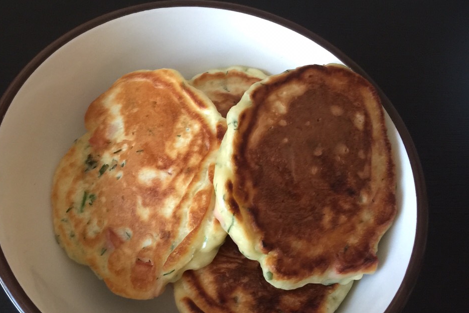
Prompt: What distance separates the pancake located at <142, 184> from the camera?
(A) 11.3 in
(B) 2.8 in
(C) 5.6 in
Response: A

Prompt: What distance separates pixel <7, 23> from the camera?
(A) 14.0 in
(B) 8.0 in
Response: A

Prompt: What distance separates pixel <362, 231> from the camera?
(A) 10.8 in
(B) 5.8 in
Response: A

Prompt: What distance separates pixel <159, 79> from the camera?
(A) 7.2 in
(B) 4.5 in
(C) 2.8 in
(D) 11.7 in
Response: D

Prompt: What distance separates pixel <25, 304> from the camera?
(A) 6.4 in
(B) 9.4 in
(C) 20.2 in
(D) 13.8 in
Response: B

